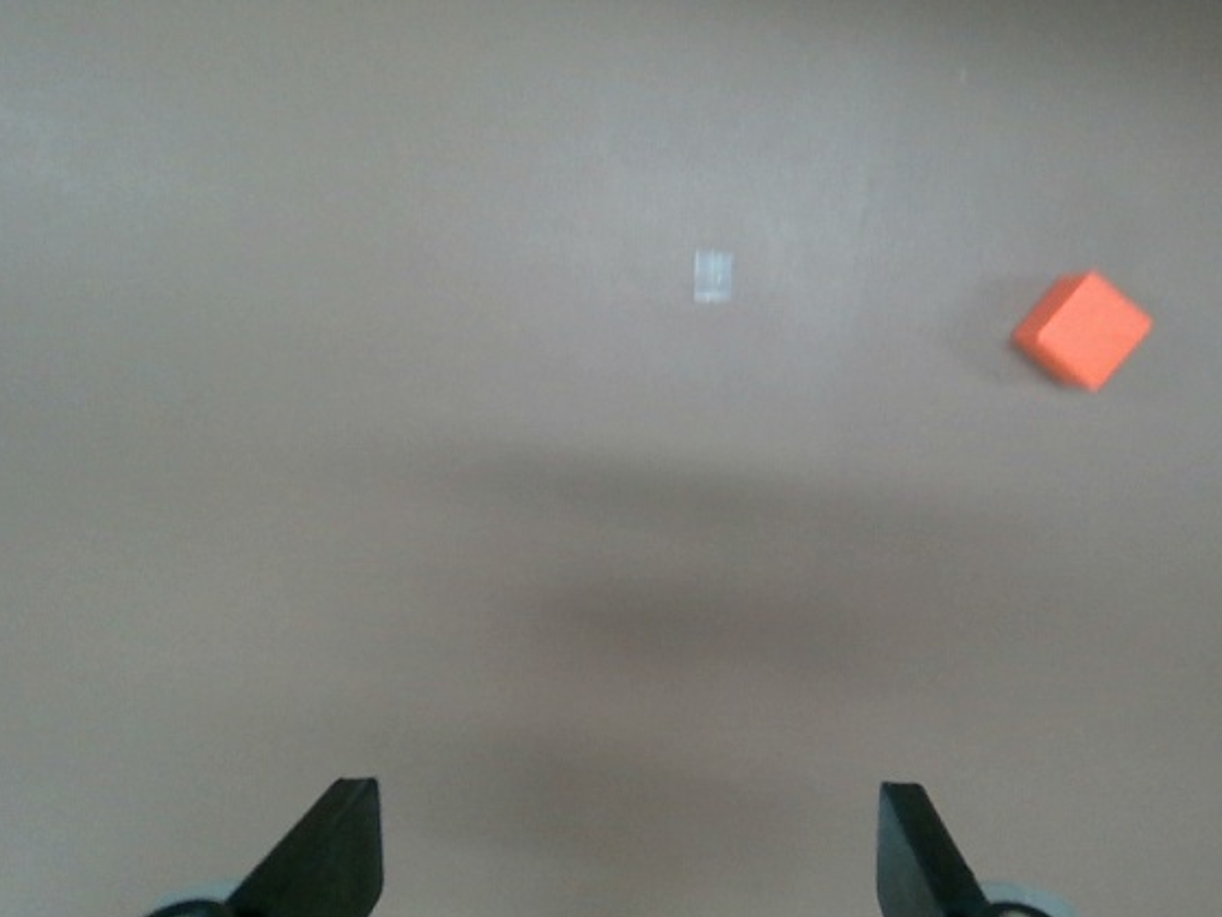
[request] What width must the gripper clear to close on the orange-red cube located at <1083, 328>?
Options: 3.9 centimeters | 6.0 centimeters
[reply] 6.0 centimeters
[request] Give me the range from the camera to the orange-red cube located at <1083, 328>.
Options: 163.2 centimeters | 297.7 centimeters | 89.5 centimeters | 49.1 centimeters
[reply] 49.1 centimeters
